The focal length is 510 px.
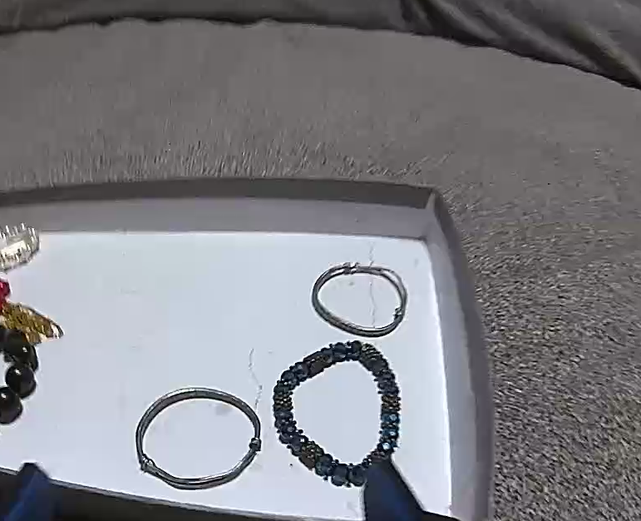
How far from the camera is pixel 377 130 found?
42.1cm

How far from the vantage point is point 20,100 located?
0.502 meters

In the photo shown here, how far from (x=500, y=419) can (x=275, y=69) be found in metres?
0.447

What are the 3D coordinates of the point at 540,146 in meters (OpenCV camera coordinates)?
(0.200, -0.106, 0.422)

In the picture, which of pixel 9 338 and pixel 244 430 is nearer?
pixel 244 430

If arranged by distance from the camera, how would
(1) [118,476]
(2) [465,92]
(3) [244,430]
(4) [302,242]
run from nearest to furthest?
1. (1) [118,476]
2. (3) [244,430]
3. (4) [302,242]
4. (2) [465,92]

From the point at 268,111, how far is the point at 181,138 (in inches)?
3.35

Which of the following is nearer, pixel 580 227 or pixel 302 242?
pixel 302 242

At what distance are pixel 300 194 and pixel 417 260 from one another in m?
0.075

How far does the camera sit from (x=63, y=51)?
636 millimetres

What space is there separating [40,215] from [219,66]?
0.321 metres

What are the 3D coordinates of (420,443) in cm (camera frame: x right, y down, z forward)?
(4.2, 7.1, 19.4)

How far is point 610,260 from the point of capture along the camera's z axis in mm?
301

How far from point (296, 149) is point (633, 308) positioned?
0.861ft

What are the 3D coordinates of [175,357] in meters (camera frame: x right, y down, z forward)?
(-0.066, 0.044, 0.226)

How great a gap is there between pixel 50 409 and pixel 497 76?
0.567m

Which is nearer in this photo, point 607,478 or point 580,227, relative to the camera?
point 607,478

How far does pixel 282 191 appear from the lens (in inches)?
11.32

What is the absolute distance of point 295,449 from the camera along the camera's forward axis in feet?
0.620

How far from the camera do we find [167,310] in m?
0.250

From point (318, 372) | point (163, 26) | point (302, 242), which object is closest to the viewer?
point (318, 372)

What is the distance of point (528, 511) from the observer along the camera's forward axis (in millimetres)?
169

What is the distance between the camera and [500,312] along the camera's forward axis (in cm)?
25.3
